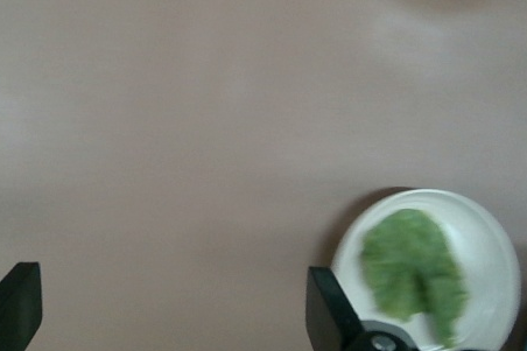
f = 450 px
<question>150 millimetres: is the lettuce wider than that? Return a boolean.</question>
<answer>false</answer>
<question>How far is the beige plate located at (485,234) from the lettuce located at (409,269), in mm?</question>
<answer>Just about 90 millimetres.</answer>
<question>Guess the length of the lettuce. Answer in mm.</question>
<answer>close to 144 millimetres</answer>
